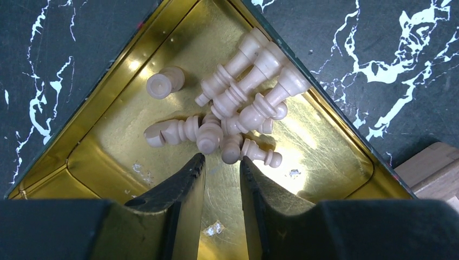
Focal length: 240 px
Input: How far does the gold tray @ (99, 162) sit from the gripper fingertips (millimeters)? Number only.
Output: 95
